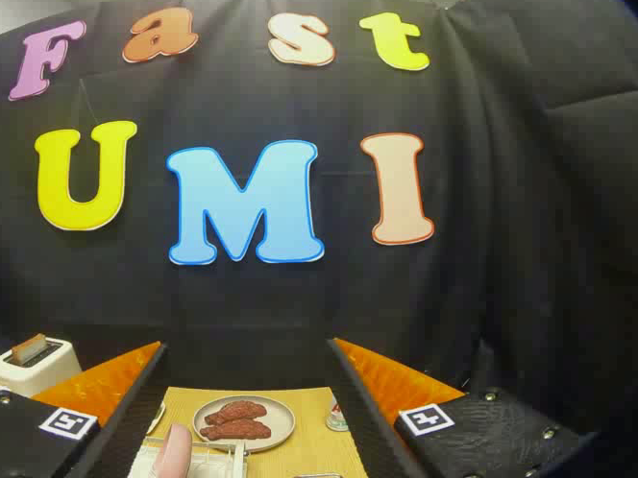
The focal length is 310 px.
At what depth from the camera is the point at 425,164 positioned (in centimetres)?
73.2

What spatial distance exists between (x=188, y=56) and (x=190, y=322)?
76.3 cm

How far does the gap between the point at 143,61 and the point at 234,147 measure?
1.292 feet

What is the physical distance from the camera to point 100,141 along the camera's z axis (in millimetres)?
585

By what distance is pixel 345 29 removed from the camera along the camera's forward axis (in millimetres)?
706

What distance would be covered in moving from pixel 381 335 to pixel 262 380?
30.6 cm

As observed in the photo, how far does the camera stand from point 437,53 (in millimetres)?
755

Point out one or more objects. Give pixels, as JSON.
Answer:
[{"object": "small can", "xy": [337, 415]}]

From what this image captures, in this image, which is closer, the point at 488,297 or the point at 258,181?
the point at 258,181

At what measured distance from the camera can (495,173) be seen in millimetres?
764

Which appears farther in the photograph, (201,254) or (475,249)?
(475,249)

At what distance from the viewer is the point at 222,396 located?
2.038 ft

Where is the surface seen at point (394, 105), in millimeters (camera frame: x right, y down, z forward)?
(209, -380, 722)

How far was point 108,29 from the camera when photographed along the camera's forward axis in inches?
22.03

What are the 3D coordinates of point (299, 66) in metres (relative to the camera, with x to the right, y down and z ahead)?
(-0.026, -0.493, 0.680)

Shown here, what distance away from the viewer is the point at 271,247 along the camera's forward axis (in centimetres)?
66.2

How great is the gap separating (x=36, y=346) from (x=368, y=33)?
48.25 inches
